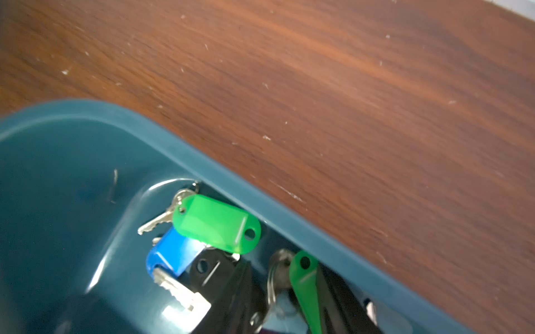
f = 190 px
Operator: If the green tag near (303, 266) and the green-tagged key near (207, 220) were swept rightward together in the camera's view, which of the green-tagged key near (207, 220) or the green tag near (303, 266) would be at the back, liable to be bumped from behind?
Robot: the green-tagged key
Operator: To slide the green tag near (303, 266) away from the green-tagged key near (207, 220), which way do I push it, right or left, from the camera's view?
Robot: right
